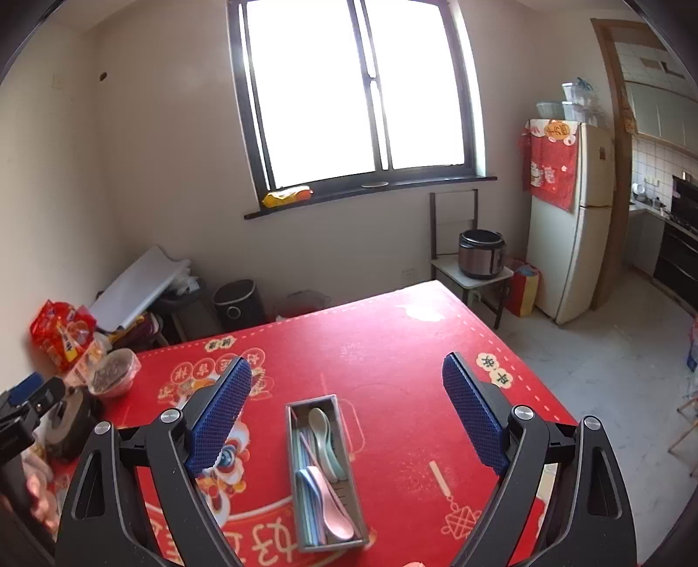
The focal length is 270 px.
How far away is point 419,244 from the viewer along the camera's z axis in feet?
5.213

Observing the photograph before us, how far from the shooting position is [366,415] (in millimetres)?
469

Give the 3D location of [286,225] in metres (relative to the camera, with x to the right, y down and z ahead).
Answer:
(-0.299, -0.333, 1.355)

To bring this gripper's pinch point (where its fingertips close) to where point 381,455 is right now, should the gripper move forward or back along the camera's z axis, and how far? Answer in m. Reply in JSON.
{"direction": "forward", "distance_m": 0.260}

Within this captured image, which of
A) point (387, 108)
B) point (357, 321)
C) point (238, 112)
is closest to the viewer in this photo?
point (357, 321)

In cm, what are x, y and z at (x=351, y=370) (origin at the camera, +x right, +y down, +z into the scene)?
(1.6, 17.7, 57.6)

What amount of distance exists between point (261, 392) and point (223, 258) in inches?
39.62

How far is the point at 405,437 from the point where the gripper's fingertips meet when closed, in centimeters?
37.5

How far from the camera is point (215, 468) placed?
1.254 feet

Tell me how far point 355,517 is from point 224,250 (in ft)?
4.397

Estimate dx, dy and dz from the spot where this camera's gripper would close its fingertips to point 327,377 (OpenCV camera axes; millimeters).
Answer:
(-36, 154, 441)

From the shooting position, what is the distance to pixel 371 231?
1.478 metres

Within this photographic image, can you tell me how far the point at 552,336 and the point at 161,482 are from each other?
1988mm

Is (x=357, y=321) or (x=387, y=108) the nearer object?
(x=357, y=321)

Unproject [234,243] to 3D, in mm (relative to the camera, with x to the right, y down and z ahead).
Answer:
(-579, -244, 1327)

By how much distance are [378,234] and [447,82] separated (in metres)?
1.159

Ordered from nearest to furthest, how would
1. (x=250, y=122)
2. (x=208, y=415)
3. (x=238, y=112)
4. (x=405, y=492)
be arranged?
(x=208, y=415)
(x=405, y=492)
(x=238, y=112)
(x=250, y=122)

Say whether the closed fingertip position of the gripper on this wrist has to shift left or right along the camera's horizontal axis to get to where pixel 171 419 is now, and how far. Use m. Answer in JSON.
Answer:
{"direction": "left", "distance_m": 0.057}

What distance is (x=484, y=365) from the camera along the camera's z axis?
514mm

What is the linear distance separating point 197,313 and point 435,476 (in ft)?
4.780

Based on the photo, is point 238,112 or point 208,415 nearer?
point 208,415

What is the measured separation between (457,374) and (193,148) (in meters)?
1.450

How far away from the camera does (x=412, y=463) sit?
1.197 feet

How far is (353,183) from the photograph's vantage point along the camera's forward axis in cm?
144.7

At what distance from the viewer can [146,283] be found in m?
1.039

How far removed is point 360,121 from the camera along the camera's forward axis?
1303mm

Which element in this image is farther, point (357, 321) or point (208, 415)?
point (357, 321)
